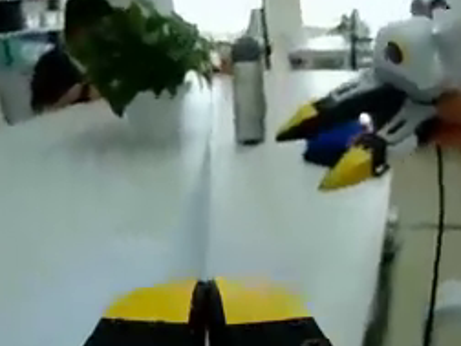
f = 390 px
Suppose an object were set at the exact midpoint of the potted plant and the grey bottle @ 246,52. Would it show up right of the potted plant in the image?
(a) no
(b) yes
(b)
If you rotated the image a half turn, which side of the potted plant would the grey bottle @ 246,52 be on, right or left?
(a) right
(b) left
(b)
